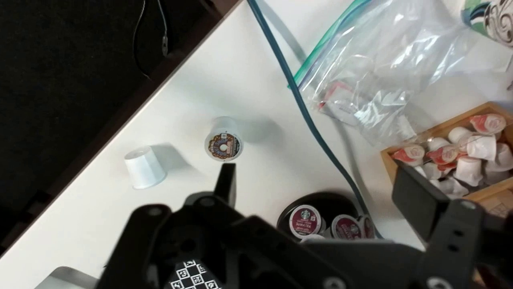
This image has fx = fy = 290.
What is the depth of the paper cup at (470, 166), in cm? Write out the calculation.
Actual size: about 3.6 cm
Edge pixels: (466, 183), (473, 157)
Size in pixels = sqrt((473 - 466)^2 + (183 - 157)^2) = 27 px
Depth = focal length * actual size / size in pixels = 290 * 3.6 / 27 = 38.7 cm
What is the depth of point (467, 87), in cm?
40.6
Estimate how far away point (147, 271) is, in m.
0.081
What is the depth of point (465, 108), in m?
0.425
